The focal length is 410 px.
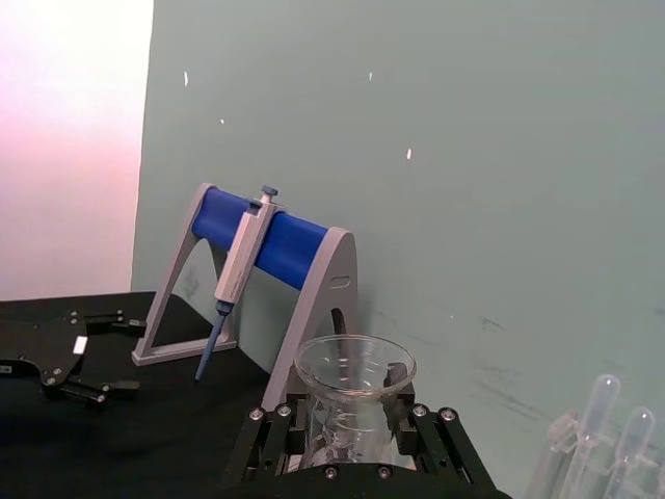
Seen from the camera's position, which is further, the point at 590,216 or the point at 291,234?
the point at 291,234

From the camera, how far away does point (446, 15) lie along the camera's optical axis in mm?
408

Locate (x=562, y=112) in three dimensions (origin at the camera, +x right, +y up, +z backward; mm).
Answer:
(191, 112, -332)

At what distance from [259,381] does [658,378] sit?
47.6 cm

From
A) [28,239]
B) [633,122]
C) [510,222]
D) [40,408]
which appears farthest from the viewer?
[28,239]

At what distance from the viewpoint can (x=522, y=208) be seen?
0.36 metres

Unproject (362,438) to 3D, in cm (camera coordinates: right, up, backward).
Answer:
(1.1, -6.5, -14.1)

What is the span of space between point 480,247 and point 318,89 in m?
0.31

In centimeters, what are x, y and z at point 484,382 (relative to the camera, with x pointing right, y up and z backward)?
(14.6, -12.5, -38.3)

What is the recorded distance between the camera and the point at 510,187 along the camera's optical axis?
0.36 m

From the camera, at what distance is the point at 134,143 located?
1003mm

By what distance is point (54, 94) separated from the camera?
0.88m

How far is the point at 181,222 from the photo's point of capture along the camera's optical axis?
2.832 ft

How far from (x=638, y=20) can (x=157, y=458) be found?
0.57 m

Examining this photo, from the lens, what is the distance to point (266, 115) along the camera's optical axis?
2.087 feet

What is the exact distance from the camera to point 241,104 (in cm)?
68.8

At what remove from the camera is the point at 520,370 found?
36.0cm

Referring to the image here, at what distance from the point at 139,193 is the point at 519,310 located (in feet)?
3.15

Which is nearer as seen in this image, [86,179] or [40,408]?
[40,408]

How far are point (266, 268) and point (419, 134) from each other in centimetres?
21.9

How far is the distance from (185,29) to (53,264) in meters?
0.63

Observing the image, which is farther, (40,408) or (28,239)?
(28,239)

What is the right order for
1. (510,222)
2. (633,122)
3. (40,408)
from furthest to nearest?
(40,408) → (510,222) → (633,122)
